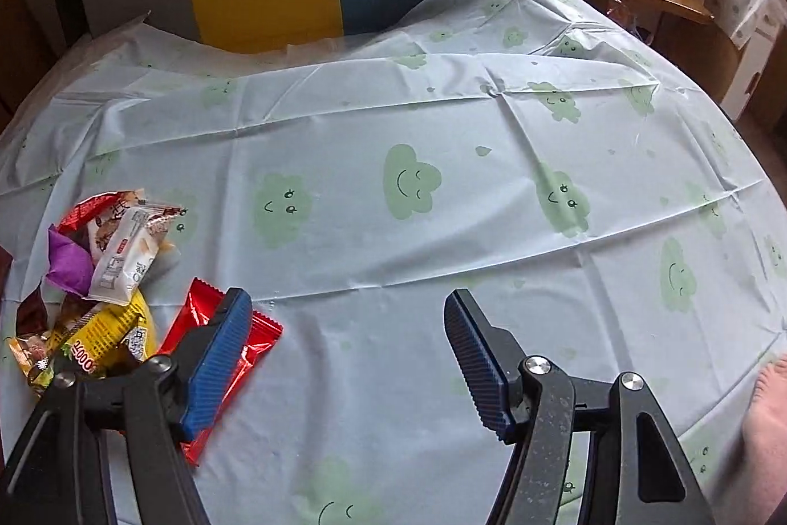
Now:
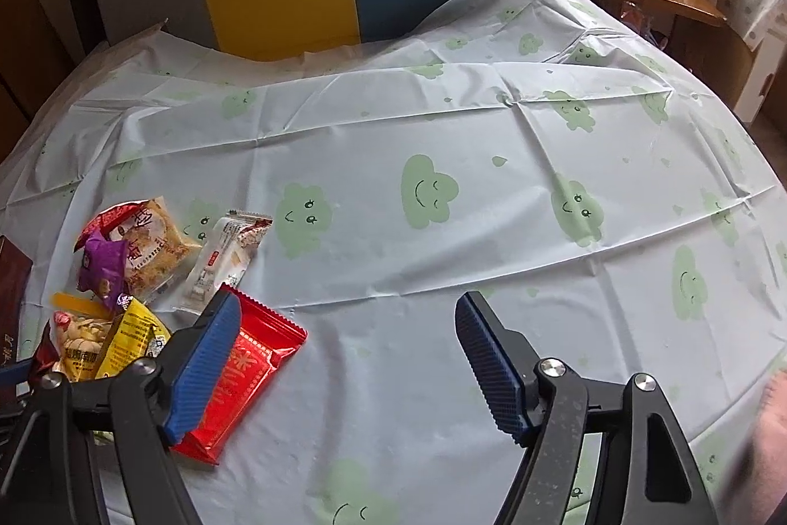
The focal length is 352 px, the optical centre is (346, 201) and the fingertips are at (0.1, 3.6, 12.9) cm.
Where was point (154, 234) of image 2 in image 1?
[131, 226]
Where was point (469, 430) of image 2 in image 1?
[453, 426]
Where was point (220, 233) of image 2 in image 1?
[198, 224]
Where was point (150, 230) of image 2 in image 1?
[128, 222]
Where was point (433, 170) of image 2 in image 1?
[415, 160]
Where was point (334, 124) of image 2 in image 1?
[315, 114]
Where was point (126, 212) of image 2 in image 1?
[104, 203]
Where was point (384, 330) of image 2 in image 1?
[366, 322]
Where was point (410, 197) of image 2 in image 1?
[392, 187]
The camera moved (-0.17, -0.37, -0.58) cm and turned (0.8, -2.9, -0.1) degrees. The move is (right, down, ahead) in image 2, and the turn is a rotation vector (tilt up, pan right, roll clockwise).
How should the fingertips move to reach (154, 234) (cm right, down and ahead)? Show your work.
Same point in image 1: (131, 226)
Lens distortion: too large to triangulate
Estimated depth ≈ 25.0 cm
Right of the camera ≈ -15.4 cm
Down from the camera ≈ 2.6 cm
Offset = (right, down, depth) − fingertips = (-15.4, 2.6, 25.0) − (0.1, 3.6, 12.9) = (-15.5, -1.0, 12.1) cm
Between the fingers? no
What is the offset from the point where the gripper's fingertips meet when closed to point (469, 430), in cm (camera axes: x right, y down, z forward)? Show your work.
Same point in image 1: (453, 426)
Lens distortion: too large to triangulate
Estimated depth ≈ 15.8 cm
Right of the camera ≈ 6.9 cm
Down from the camera ≈ 12.9 cm
Offset = (right, down, depth) − fingertips = (6.9, 12.9, 15.8) − (0.1, 3.6, 12.9) = (6.8, 9.3, 2.9) cm
Between the fingers? no
